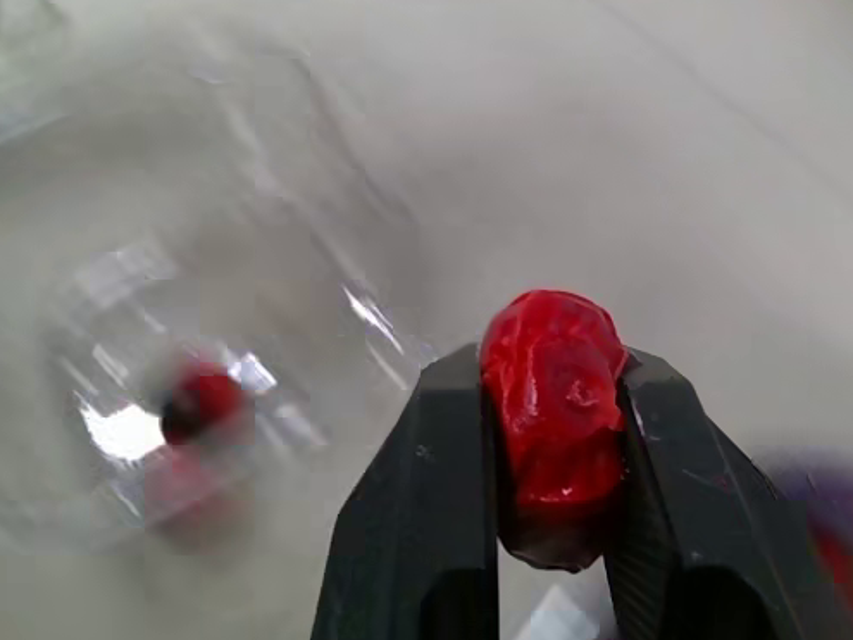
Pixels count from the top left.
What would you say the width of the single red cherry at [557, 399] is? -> About 0.013 meters across.
